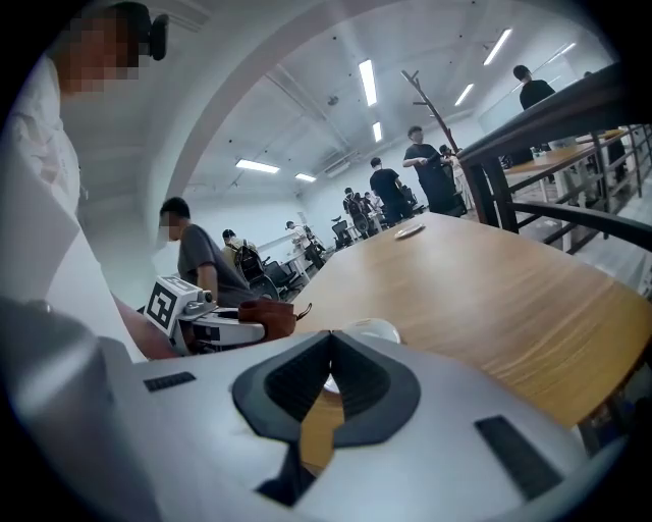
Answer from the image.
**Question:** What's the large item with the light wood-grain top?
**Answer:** A table

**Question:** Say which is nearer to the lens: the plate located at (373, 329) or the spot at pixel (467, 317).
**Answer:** the spot at pixel (467, 317)

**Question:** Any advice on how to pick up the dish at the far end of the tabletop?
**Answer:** Grip it gently by the rim and keep it level as you lift.

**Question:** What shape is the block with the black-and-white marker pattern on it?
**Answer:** It's roughly a cube, with flat square faces.

